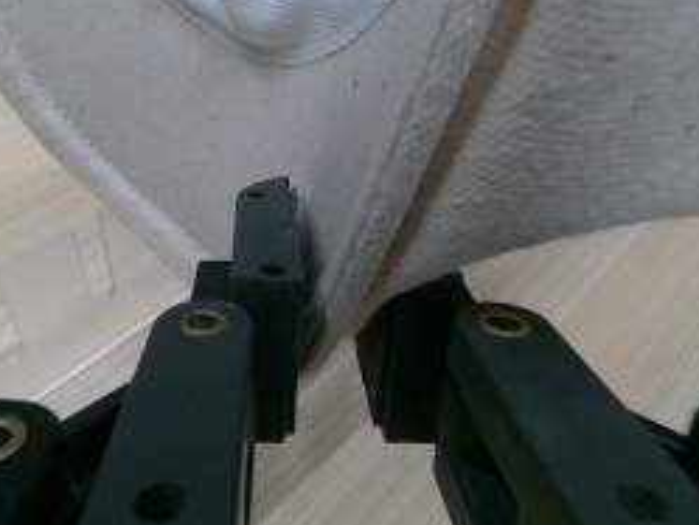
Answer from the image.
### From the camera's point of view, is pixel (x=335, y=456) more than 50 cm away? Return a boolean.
False

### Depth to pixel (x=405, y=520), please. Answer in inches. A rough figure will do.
Its depth is about 8 in.

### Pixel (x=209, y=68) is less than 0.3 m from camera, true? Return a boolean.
True

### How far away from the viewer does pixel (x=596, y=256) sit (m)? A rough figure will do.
I'd say 0.30 m.

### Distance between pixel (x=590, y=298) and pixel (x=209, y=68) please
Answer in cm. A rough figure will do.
About 22 cm, straight-line.

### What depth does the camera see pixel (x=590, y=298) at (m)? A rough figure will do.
Approximately 0.28 m.

